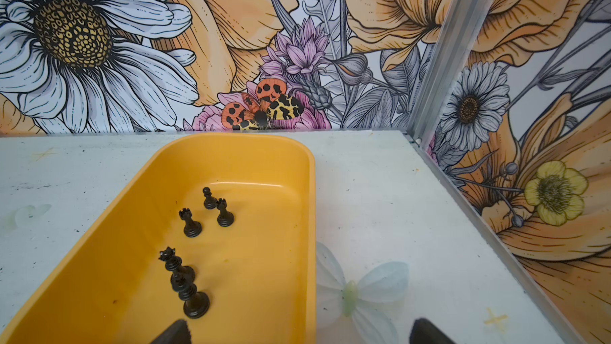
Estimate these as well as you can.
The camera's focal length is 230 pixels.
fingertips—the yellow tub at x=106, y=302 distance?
Approx. 160 millimeters
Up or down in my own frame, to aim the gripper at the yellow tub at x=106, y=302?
Down
